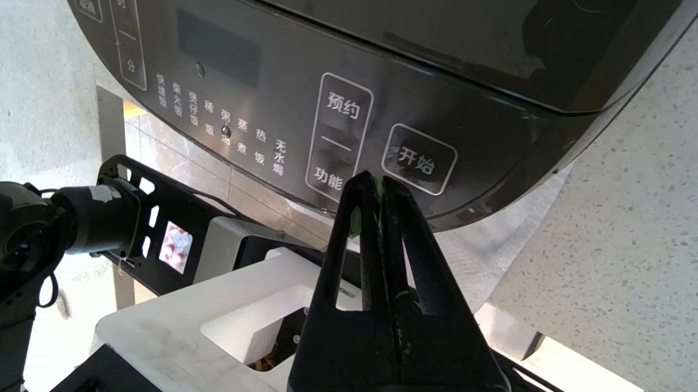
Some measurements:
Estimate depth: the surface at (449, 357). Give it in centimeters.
Around 7cm

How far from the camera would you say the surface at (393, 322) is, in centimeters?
Around 8cm

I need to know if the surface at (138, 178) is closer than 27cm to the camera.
No

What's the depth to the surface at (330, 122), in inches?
Around 6in

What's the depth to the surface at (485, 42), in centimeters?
Around 11cm

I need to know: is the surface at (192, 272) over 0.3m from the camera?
Yes

